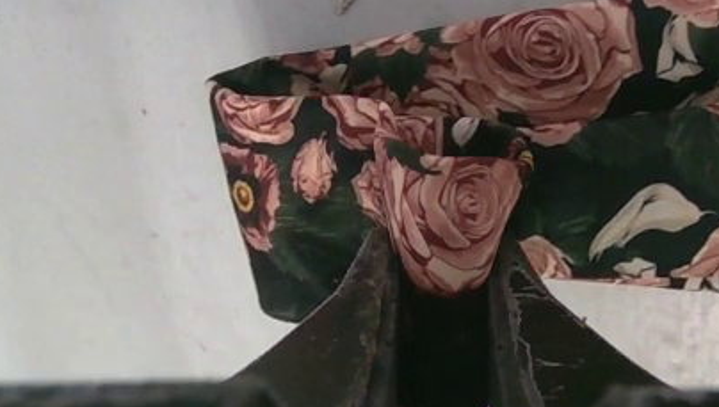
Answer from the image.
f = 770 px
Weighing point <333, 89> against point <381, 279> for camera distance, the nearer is point <381, 279>.
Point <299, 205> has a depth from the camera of 15.6cm.
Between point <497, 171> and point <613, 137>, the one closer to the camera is point <497, 171>.
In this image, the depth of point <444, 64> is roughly 15.3cm.
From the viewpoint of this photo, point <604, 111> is 14.0cm away.
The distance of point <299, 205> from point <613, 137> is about 6.3cm.
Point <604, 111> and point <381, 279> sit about 5.7cm from each other.
